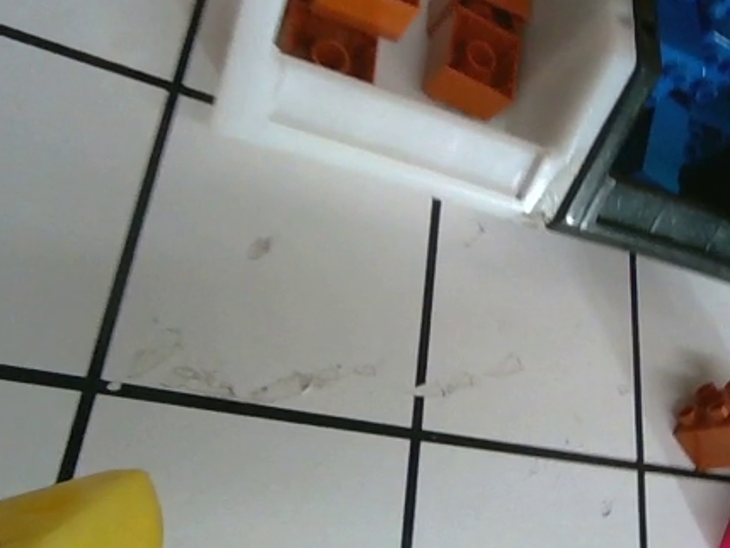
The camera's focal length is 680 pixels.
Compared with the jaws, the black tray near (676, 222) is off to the right.
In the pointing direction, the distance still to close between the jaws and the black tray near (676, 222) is one hundred seventy-seven millimetres.
